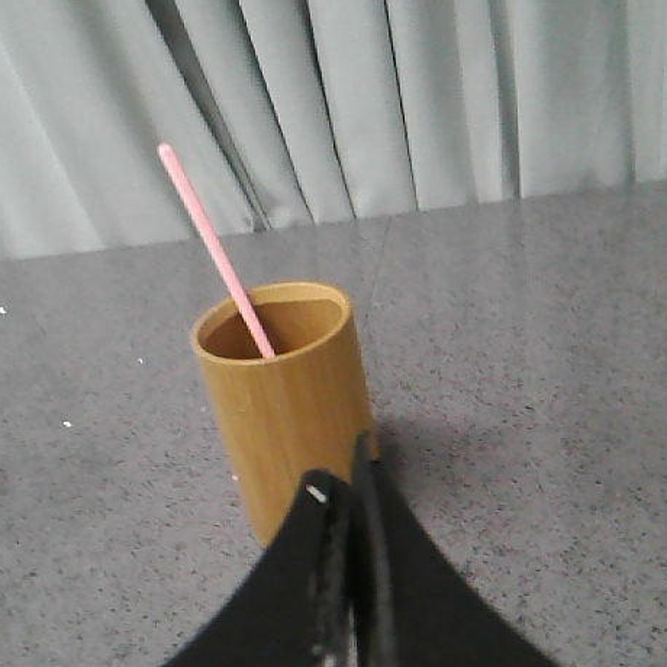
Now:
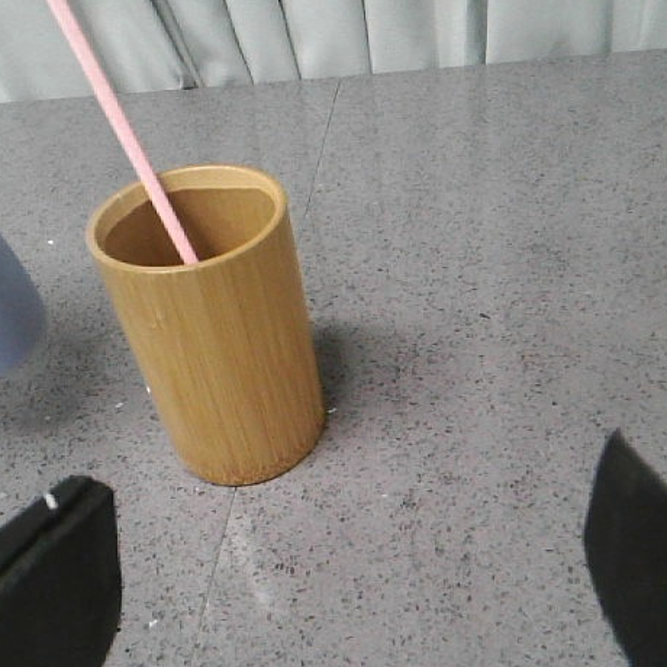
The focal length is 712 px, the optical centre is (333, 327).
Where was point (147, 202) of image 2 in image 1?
[237, 313]
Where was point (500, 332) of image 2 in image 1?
[545, 422]
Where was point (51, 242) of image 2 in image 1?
[141, 361]
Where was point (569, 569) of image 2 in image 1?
[617, 627]
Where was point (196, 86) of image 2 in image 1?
[264, 228]
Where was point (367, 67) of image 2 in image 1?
[414, 205]
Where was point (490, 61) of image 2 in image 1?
[525, 195]
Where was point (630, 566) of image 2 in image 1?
on the gripper
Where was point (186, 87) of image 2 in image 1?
[256, 230]
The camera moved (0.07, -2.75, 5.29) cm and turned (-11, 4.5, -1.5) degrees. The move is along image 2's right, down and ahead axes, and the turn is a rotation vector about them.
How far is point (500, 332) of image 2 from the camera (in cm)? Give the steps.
Same point in image 1: (545, 422)
Lens distortion: small
Corrected for the turn = (545, 422) rotated by (11, -4.5, 1.5) degrees = (483, 289)
Parallax in y = 289 − 332 = -43 px
Pixels from centre = 289 − 327 = -38 px
Depth = (focal length × move down − pixels from centre × move ahead) ÷ parallax = (712 × (-2.75) − (-38) × 5.29) ÷ (-43) = (-1958 − (-201.02)) ÷ (-43) = -1756.98 ÷ (-43) = 40.9 cm
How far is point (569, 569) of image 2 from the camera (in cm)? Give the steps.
Same point in image 1: (617, 627)
Lens distortion: small
Corrected for the turn = (617, 627) rotated by (11, -4.5, 1.5) degrees = (534, 477)
Parallax in y = 477 − 569 = -92 px
Pixels from centre = 477 − 327 = 150 px
Depth = (focal length × move down − pixels from centre × move ahead) ÷ parallax = (712 × (-2.75) − 150 × 5.29) ÷ (-92) = (-1958 − 793.5) ÷ (-92) = -2751.5 ÷ (-92) = 29.9 cm
